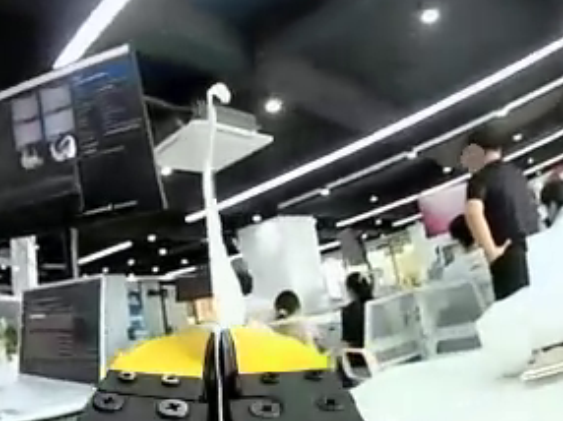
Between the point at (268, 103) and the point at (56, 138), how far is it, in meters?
2.94 m

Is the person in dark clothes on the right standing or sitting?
That person is standing.

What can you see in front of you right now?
I see a busy open-plan office with a dark ceiling and bright strip lights, several people, computer screens, and my black and yellow gripper at the bottom.

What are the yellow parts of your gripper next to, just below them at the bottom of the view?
Black parts with screws

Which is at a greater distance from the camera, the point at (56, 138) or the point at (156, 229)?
the point at (156, 229)

